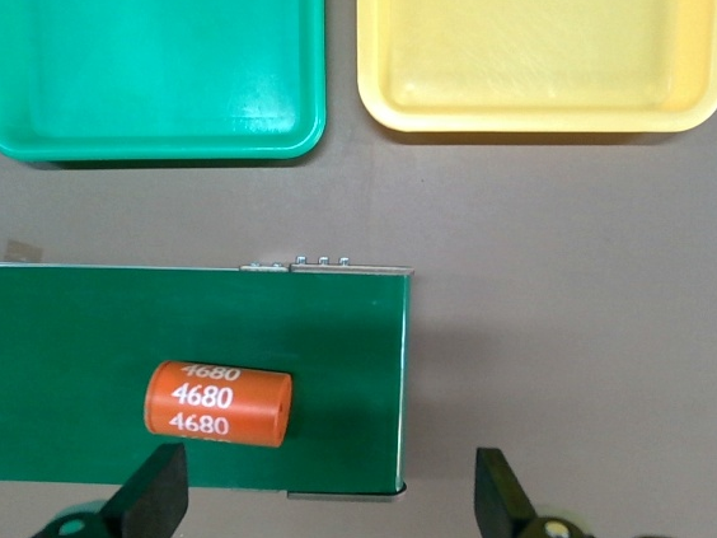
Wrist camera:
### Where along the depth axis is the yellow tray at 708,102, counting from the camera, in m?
0.348 m

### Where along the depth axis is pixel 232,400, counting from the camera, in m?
0.297 m

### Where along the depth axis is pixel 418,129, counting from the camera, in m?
0.357 m

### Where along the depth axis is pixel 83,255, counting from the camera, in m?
0.396 m

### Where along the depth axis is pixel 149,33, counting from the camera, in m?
0.383 m

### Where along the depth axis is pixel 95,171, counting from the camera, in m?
0.392 m

